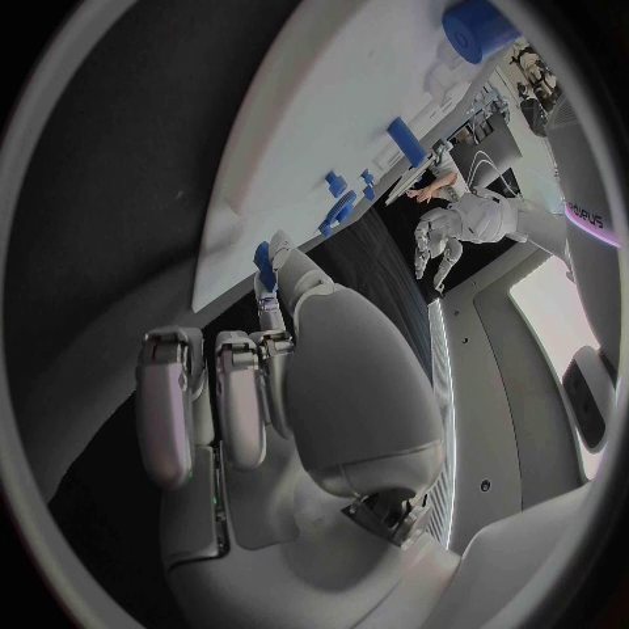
Input: Let me check the distance from pixel (346, 123) to pixel (451, 313). [millimeters]
Output: 2938 mm
Input: Let me check the distance from pixel (222, 182) to pixel (237, 266). [millimeters]
Output: 109 mm
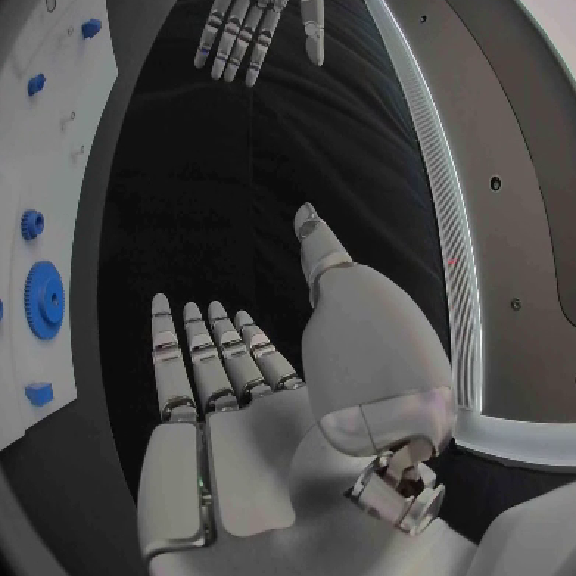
Input: Let me check the distance from pixel (214, 165) to pixel (155, 260). [millimeters]
Output: 307 mm
Input: Let me check the distance from pixel (240, 296) to pixel (264, 218). [millimeters]
Output: 218 mm
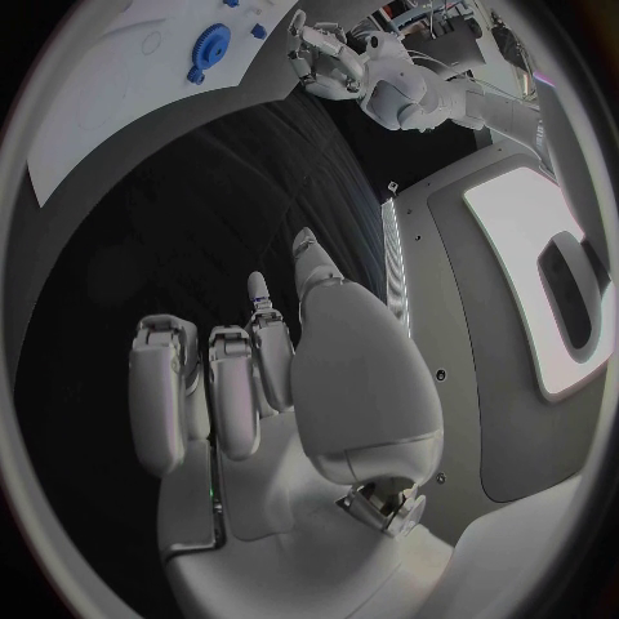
Input: Let me check the distance from pixel (218, 267) to pixel (415, 323). [millimeters]
Output: 1628 mm
Input: Let me check the distance from pixel (245, 214) to pixel (435, 206). [millimeters]
Output: 2348 mm
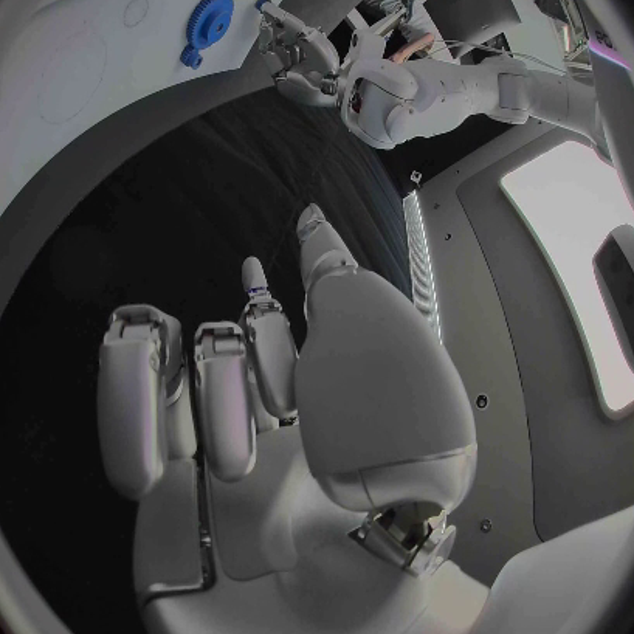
Input: Let me check the distance from pixel (470, 231) to pixel (422, 213). [millimeters]
Output: 816 mm
Input: Let me check the distance from pixel (267, 180) to pixel (472, 351). [millimeters]
Output: 1573 mm
